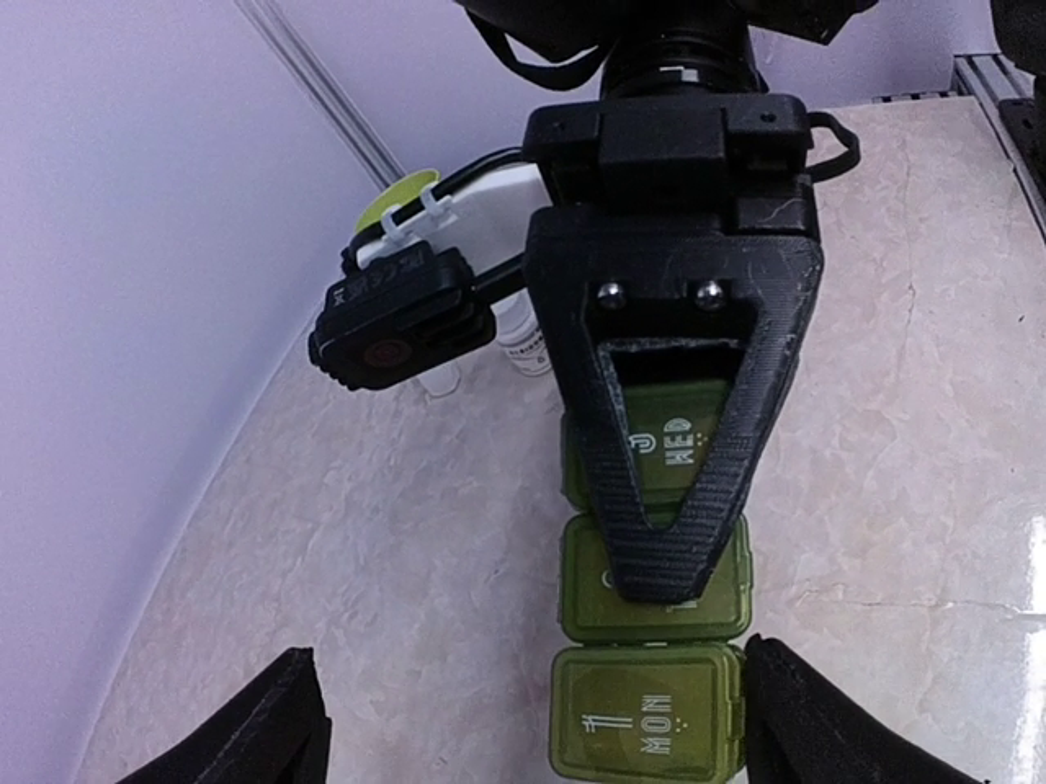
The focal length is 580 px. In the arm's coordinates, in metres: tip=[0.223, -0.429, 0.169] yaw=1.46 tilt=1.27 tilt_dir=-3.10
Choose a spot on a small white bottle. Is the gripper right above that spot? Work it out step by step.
Small white bottle: at (520, 338)
Spot straight below the gripper: (578, 700)
Error right in the image ≈ -0.072 m
Error up in the image ≈ 0.277 m
Image right, in the arm's axes = (cos(yaw), sin(yaw)) = (cos(1.46), sin(1.46)) = (0.111, 0.994)
Image up, in the arm's axes = (-sin(yaw), cos(yaw)) = (-0.994, 0.111)
Move = error right · image right + error up · image up = -0.072 · (0.111, 0.994) + 0.277 · (-0.994, 0.111) = (-0.283, -0.041) m
Goal = tip + move = (0.223, -0.429) + (-0.283, -0.041) = (-0.060, -0.470) m
Length of the move = √((-0.283)² + (-0.041)²) = 0.286 m
Lined up (within 0.02 m)? 0.286 ≥ 0.02, so no
